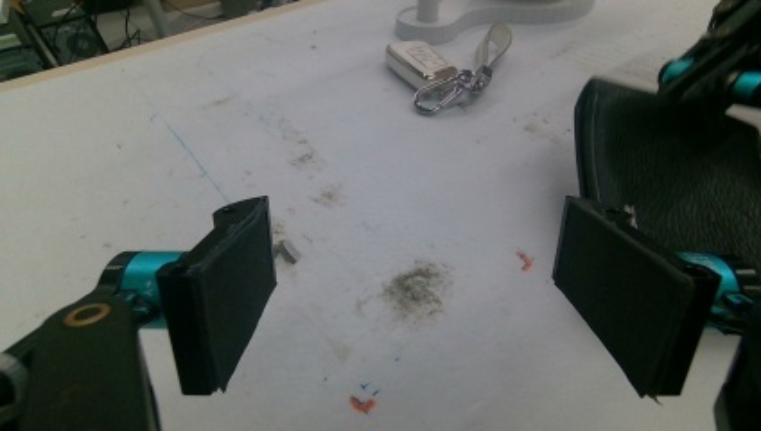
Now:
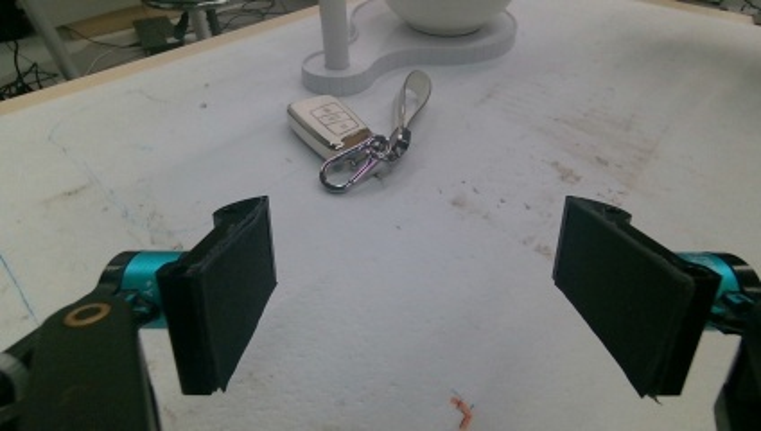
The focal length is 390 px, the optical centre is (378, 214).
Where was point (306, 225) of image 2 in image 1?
[402, 134]
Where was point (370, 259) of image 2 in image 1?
[454, 161]
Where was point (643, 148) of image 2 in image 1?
hidden
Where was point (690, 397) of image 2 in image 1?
hidden
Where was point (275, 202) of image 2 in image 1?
[376, 117]
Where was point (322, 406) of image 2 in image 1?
[416, 246]
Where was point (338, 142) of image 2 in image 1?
[430, 74]
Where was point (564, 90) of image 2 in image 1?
[639, 49]
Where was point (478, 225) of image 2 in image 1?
[546, 145]
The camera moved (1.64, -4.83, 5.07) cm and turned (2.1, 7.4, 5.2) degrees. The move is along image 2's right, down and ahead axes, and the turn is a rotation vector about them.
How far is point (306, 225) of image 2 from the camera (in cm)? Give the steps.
Match in image 1: (402, 134)
Lens distortion: small
Corrected for the turn = (402, 134) rotated by (-2.1, -7.4, -5.2) degrees = (345, 149)
Parallax in y = 149 - 225 = -76 px
Pixels from centre = 149 - 214 = -65 px
Depth = (focal length * move down - pixels from centre * move ahead) / parallax = (390 * (-4.83) - (-65) * 5.07) / (-76) = (-1883.7 - (-329.55)) / (-76) = -1554.15 / (-76) = 20.4 cm
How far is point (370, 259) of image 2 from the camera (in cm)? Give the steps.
Match in image 1: (454, 161)
Lens distortion: small
Corrected for the turn = (454, 161) rotated by (-2.1, -7.4, -5.2) degrees = (398, 172)
Parallax in y = 172 - 259 = -87 px
Pixels from centre = 172 - 214 = -42 px
Depth = (focal length * move down - pixels from centre * move ahead) / parallax = (390 * (-4.83) - (-42) * 5.07) / (-87) = (-1883.7 - (-212.94)) / (-87) = -1670.76 / (-87) = 19.2 cm
